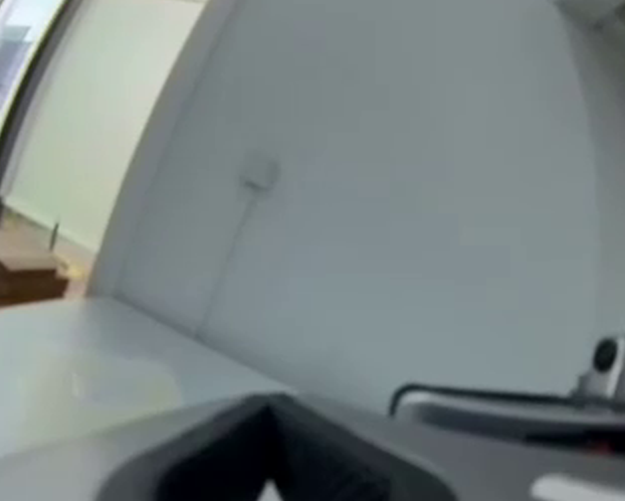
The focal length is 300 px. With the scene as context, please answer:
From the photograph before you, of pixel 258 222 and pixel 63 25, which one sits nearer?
pixel 258 222

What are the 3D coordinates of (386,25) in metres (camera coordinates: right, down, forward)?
(0.251, -0.691, 0.814)

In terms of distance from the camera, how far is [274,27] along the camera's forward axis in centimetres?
79.6

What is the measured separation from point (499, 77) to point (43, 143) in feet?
6.297

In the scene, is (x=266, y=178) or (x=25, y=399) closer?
(x=25, y=399)

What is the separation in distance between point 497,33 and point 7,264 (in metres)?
1.601

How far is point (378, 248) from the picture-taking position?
820 millimetres

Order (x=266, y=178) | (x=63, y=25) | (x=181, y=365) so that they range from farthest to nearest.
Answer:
(x=63, y=25) > (x=266, y=178) > (x=181, y=365)

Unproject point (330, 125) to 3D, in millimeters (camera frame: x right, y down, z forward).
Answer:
(56, -345, 811)

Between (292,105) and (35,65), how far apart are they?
4.597 feet

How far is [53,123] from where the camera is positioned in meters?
1.079

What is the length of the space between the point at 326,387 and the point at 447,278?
0.449 m

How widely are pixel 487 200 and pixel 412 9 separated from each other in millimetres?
645

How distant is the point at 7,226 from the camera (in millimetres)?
1082

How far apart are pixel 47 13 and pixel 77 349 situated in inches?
73.68

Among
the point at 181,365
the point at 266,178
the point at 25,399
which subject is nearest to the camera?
the point at 25,399

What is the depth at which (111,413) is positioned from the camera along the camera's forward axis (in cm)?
31.1

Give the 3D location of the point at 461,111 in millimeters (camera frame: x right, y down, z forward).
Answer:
(450, -404, 830)

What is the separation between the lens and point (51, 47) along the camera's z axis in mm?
1007

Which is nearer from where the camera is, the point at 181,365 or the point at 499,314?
the point at 181,365

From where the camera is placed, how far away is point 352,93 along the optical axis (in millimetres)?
812

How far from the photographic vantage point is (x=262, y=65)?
79.7cm

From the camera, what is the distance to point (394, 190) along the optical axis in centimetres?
82.1
